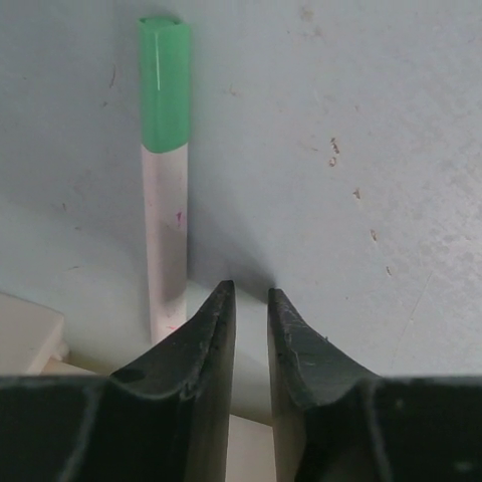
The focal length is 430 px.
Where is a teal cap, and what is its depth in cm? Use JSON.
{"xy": [164, 32], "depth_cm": 9.6}
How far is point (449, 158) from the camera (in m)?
0.113
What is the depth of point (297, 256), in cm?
13.9
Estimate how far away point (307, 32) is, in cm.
9.9
